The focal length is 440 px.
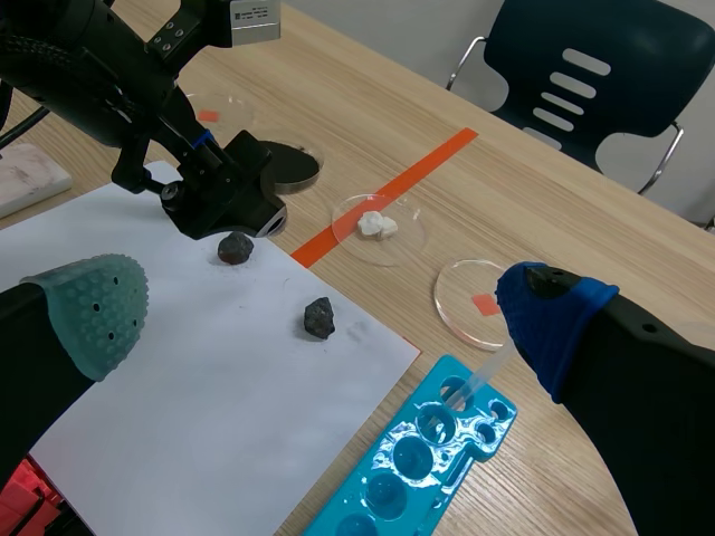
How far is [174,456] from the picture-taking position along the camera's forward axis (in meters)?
0.254

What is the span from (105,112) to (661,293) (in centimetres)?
48.4

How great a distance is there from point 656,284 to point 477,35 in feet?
4.197

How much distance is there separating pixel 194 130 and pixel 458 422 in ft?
0.668

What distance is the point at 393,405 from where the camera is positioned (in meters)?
0.301

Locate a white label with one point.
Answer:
[255, 12]

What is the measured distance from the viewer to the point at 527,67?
104.0 centimetres

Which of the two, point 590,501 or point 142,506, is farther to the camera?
point 590,501

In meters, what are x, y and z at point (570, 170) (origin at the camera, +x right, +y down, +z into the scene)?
(0.255, -0.118, 0.538)

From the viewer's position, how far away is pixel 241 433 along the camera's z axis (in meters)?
0.269

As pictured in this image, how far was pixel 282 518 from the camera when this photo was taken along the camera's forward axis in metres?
0.245

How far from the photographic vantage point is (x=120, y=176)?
0.230 meters

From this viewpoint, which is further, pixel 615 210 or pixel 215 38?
pixel 615 210

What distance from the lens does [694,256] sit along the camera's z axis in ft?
1.564

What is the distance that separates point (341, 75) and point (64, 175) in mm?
357

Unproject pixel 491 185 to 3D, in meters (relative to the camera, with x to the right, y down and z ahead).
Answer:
(0.141, -0.089, 0.487)

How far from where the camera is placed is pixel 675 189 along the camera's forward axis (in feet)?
5.225

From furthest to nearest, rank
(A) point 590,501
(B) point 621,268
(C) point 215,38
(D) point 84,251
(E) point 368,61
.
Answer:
(E) point 368,61
(B) point 621,268
(D) point 84,251
(A) point 590,501
(C) point 215,38
